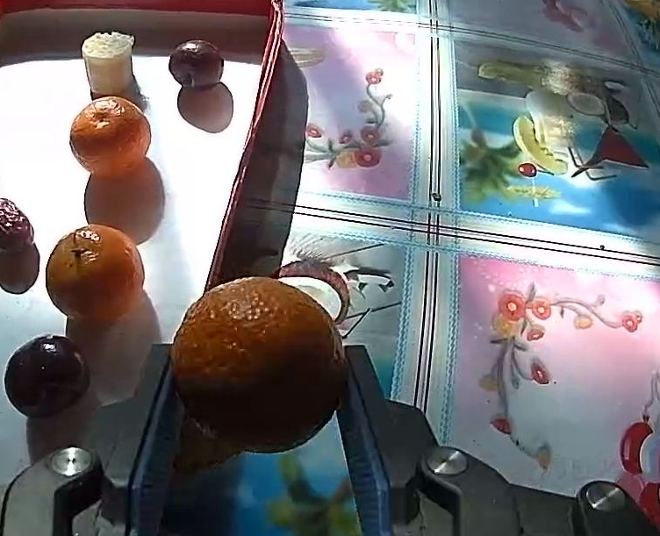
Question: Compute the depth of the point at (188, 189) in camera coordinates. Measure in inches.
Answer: 9.1

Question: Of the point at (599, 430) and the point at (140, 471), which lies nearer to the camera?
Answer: point at (140, 471)

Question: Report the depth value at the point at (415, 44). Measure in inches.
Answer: 11.6

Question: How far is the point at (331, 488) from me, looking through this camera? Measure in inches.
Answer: 6.7

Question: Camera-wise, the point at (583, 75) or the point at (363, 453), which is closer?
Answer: point at (363, 453)

